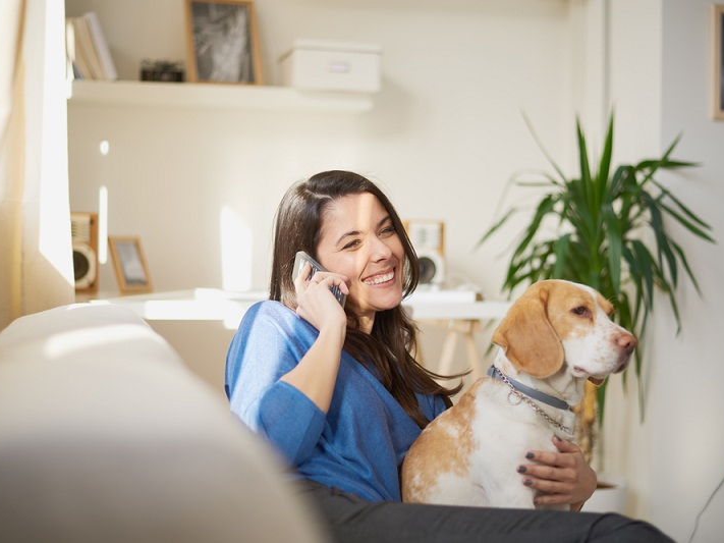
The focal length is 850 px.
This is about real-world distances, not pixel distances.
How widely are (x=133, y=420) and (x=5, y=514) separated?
109 millimetres

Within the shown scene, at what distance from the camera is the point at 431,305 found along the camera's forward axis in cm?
329

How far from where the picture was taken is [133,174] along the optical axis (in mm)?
3809

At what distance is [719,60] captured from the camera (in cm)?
341

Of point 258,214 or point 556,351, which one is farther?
point 258,214

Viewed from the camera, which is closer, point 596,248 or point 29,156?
point 29,156

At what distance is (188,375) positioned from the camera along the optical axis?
0.83 m

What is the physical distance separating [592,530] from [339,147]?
10.3ft

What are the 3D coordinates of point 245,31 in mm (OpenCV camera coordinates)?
(-510, -1057, 3738)

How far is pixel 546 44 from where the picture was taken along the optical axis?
168 inches

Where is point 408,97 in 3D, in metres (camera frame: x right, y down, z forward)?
(0.23, -0.84, 4.10)

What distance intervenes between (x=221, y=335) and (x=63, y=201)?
2.04m

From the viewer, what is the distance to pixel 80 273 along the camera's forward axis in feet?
11.1

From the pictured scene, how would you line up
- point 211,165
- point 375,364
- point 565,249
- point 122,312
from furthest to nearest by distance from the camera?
point 211,165 > point 565,249 > point 375,364 > point 122,312

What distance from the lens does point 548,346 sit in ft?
4.74

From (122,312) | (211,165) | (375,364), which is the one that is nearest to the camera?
(122,312)

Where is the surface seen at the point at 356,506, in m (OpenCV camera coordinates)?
(-0.01, 0.33, 1.19)

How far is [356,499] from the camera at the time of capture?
48.7 inches

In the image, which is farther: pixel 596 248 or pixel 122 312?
pixel 596 248

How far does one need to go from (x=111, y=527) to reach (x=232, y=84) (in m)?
3.27

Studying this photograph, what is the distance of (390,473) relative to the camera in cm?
148

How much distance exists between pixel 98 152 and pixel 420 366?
2.37 m

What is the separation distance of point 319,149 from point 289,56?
0.48 m
